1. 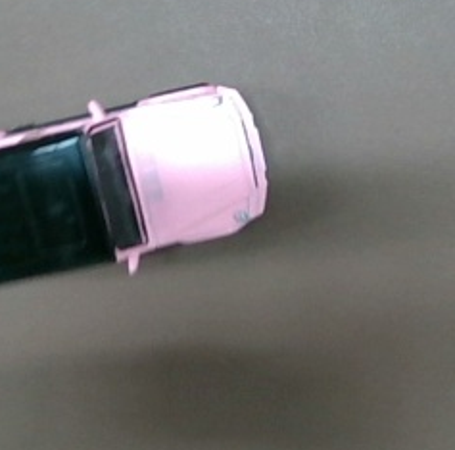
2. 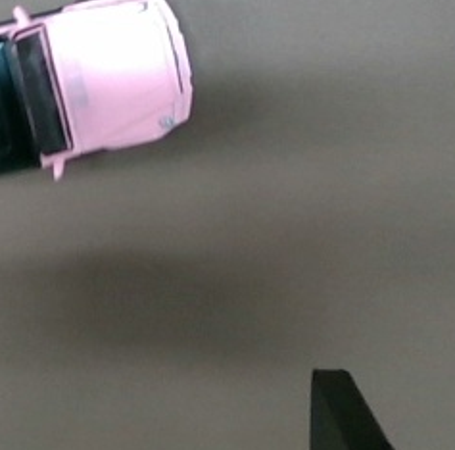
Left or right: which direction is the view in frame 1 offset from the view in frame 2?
left
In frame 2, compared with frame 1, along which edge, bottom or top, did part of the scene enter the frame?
bottom
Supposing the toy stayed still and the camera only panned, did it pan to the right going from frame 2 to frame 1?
no
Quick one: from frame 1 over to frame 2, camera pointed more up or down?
down
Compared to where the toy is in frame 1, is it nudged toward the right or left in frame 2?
left
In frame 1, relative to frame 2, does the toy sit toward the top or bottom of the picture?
bottom
